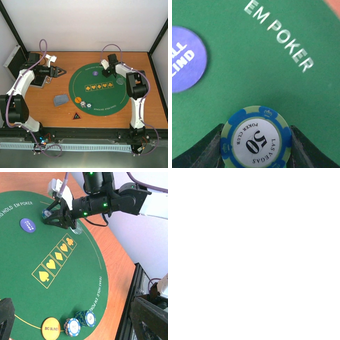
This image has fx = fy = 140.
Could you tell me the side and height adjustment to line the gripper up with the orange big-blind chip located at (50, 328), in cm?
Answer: 4.6 centimeters to the left, then 20.8 centimeters down
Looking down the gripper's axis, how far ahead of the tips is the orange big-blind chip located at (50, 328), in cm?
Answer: ~14.0 centimeters
